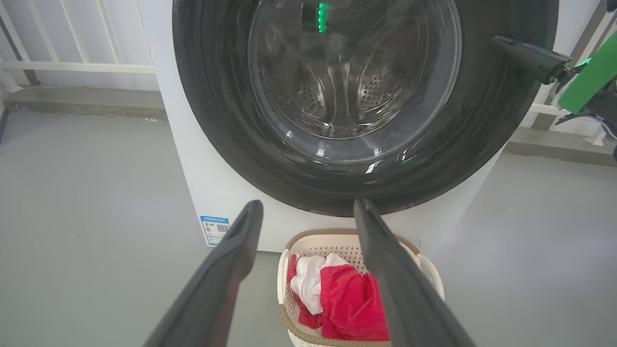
- farther item, the spot at pixel (252, 162) vs the spot at pixel (64, 260): the spot at pixel (64, 260)
- farther item, the spot at pixel (60, 288) vs the spot at pixel (391, 30): the spot at pixel (60, 288)
- farther item, the spot at pixel (385, 138) vs the spot at pixel (300, 255): the spot at pixel (300, 255)
- distance from camera to the spot at pixel (475, 316): 21 in
- real distance the spot at pixel (300, 255) to the spot at pixel (60, 288): 23 in
- the spot at pixel (391, 30) to the spot at pixel (475, 316) straight line: 25 in
- point-to-point distance the spot at pixel (252, 162)–the spot at pixel (385, 138): 10 in
